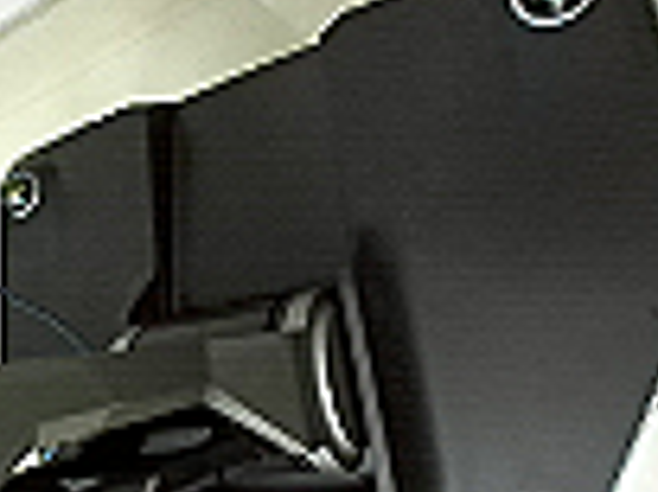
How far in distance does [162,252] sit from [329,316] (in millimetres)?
223

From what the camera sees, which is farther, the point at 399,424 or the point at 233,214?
the point at 233,214

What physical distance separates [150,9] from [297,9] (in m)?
0.25

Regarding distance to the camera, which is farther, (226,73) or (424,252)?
(226,73)

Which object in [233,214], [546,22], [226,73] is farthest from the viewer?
[226,73]

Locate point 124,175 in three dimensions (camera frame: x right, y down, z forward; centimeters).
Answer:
(-20.6, -7.1, 56.2)

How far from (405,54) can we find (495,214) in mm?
142

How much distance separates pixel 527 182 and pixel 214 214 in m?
0.28

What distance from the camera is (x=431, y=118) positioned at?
0.44 metres

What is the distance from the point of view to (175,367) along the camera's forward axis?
0.28 metres

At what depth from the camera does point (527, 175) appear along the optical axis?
16.50 inches

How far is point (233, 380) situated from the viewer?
0.31m

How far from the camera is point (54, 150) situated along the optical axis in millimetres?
609

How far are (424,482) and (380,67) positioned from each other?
0.31m

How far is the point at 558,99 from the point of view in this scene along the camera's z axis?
1.380 ft

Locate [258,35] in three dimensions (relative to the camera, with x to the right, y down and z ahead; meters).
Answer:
(-0.101, -0.300, 0.821)

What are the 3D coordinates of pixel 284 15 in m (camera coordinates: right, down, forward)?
(-0.064, -0.321, 0.811)

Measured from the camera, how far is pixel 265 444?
34.9 centimetres

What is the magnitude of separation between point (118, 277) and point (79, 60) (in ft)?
1.84

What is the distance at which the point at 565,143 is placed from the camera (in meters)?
0.41

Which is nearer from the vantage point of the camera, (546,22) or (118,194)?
(546,22)

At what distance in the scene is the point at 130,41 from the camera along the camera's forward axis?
89.4 cm

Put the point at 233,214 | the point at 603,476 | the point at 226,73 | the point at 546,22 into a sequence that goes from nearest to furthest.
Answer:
the point at 603,476 < the point at 546,22 < the point at 233,214 < the point at 226,73
